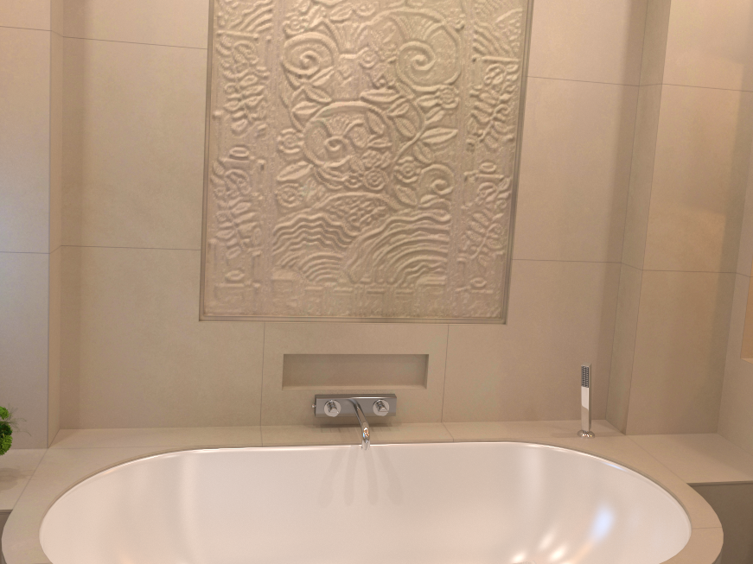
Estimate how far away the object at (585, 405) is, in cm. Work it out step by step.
Endpoints: (585, 365), (585, 437)
Actual span ≈ 25.1 cm
Apparent span = 437 − 365 = 72 px
Focal length ≈ 770 px
Distance from the camera = focal length × actual span / apparent span = 770 × 25.1 / 72 = 268.4 cm
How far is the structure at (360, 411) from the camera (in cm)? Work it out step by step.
Endpoints: (314, 412), (396, 412)
Actual span ≈ 27.3 cm
Apparent span = 396 − 314 = 82 px
Distance from the camera = focal length × actual span / apparent span = 770 × 27.3 / 82 = 256.4 cm
